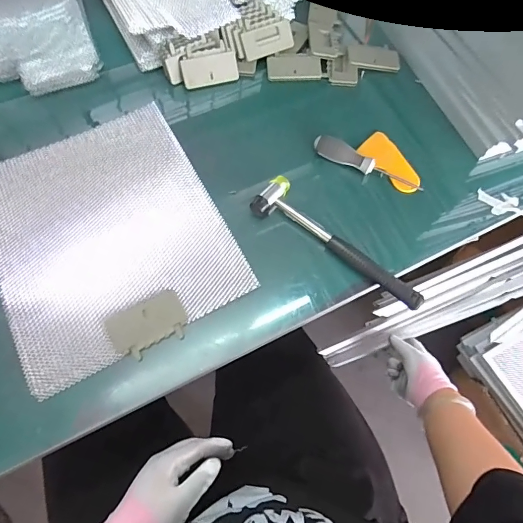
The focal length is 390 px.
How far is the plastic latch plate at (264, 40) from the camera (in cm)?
61.8
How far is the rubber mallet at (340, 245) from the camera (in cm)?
49.1
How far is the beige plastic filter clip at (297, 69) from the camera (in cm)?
62.2
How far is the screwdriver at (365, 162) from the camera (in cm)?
53.9
